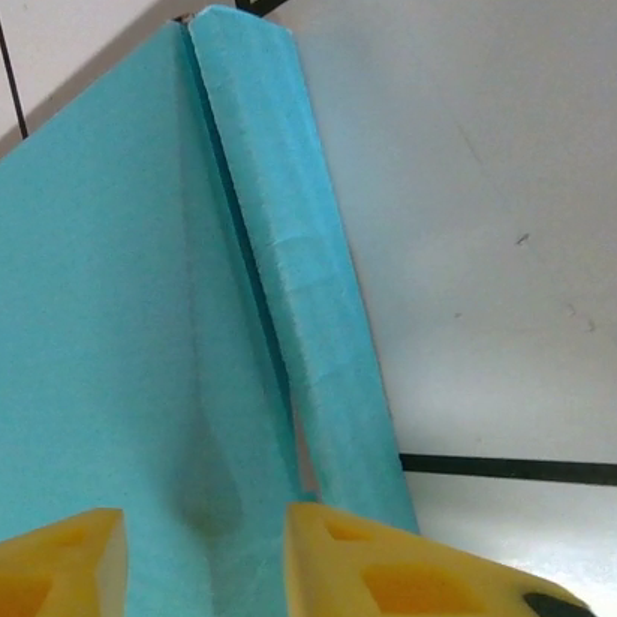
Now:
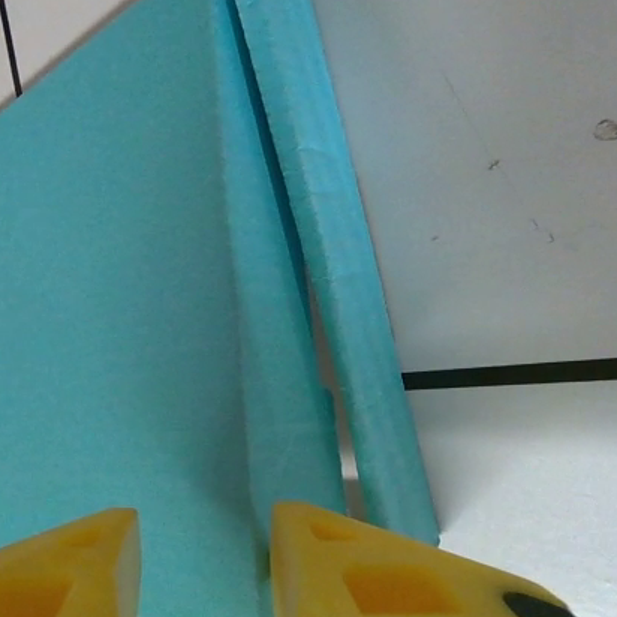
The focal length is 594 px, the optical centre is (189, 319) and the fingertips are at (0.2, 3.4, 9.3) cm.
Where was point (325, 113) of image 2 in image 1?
[310, 187]
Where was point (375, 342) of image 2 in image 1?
[365, 435]
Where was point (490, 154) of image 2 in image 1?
[518, 227]
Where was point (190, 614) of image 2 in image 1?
out of view
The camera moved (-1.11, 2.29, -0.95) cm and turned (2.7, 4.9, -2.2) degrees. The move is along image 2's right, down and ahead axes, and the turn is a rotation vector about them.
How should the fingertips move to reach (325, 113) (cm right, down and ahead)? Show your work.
Match in image 1: (310, 187)
Lens distortion: small
With the camera's turn undone = (310, 187) rotated by (-2.7, -4.9, 2.2) degrees = (261, 221)
Shift in y = 221 − 113 = 108 px
Pixels from centre = 221 − 319 = -98 px
Depth = (focal length × move down − pixels from centre × move ahead) ÷ shift = (594 × 2.29 − (-98) × (-0.95)) ÷ 108 = (1360.26 − 93.1) ÷ 108 = 1267.16 ÷ 108 = 11.7 cm
Right of the camera = (x − centre x) × depth ÷ focal length = (325 − 189) × 11.7 ÷ 594 = 2.7 cm
Down from the camera = (y − centre y) × depth ÷ focal length = (113 − 319) × 11.7 ÷ 594 = -4.1 cm
From the fingertips = (right, down, depth) − fingertips = (2.7, -4.1, 11.7) − (0.2, 3.4, 9.3) = (2.5, -7.5, 2.4) cm
Between the fingers? no
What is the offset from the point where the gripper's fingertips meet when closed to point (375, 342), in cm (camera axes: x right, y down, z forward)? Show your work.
Match in image 1: (365, 435)
Lens distortion: small
With the camera's turn undone = (365, 435) rotated by (-2.7, -4.9, 2.2) degrees = (307, 467)
Shift in y = 467 − 342 = 125 px
Pixels from centre = 467 − 319 = 148 px
Depth = (focal length × move down − pixels from centre × move ahead) ÷ shift = (594 × 2.29 − 148 × (-0.95)) ÷ 125 = (1360.26 − (-140.6)) ÷ 125 = 1500.86 ÷ 125 = 12.0 cm
Right of the camera = (x − centre x) × depth ÷ focal length = (375 − 189) × 12.0 ÷ 594 = 3.8 cm
Down from the camera = (y − centre y) × depth ÷ focal length = (342 − 319) × 12.0 ÷ 594 = 0.5 cm
From the fingertips = (right, down, depth) − fingertips = (3.8, 0.5, 12.0) − (0.2, 3.4, 9.3) = (3.6, -2.9, 2.7) cm
Between the fingers? no
